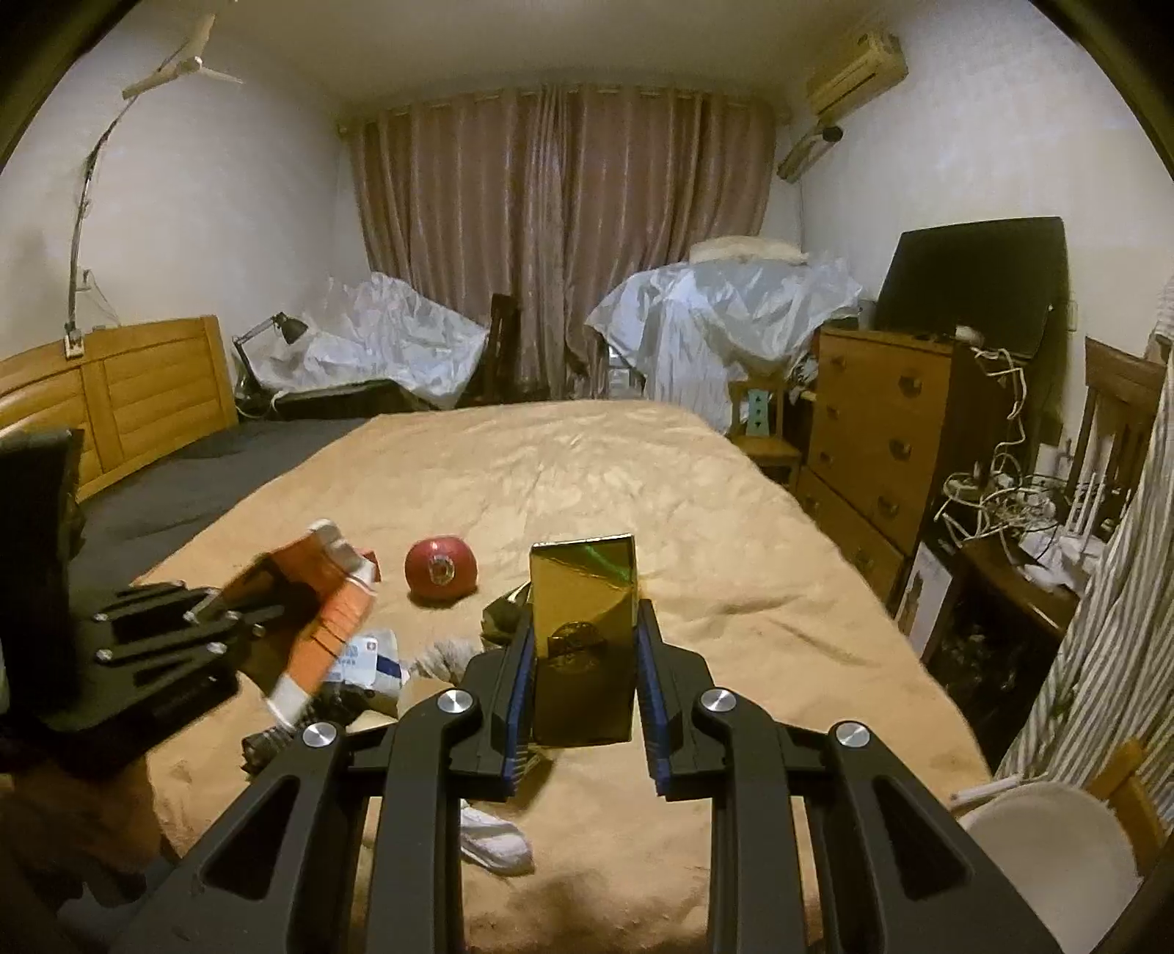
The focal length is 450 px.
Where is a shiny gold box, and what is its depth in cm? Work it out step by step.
Pixel: (585, 594)
Opposite edges: (535, 642), (633, 640)
Apparent size = sqrt((633 - 535)^2 + (642 - 640)^2) = 98 px
Real size: about 2.4 cm
Depth = focal length * real size / apparent size = 450 * 2.4 / 98 = 11.0 cm
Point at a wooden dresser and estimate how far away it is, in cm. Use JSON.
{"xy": [907, 412], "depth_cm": 100.4}
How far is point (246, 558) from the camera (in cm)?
53.3
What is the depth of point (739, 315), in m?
1.77
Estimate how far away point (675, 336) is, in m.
1.85
